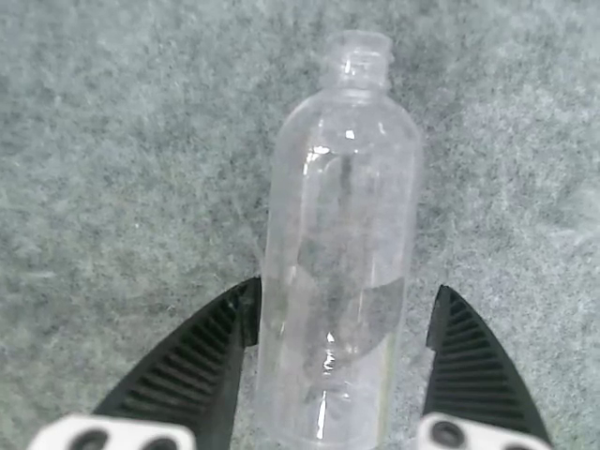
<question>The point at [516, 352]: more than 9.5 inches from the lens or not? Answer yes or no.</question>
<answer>no</answer>
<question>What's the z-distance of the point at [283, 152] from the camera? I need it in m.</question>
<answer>0.137 meters</answer>
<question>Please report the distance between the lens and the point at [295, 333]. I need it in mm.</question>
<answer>133 millimeters</answer>
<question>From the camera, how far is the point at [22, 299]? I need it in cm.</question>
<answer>12.8 centimeters</answer>
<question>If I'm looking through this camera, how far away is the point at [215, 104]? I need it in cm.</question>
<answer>13.4 centimeters</answer>
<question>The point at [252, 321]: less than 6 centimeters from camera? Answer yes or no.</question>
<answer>no</answer>
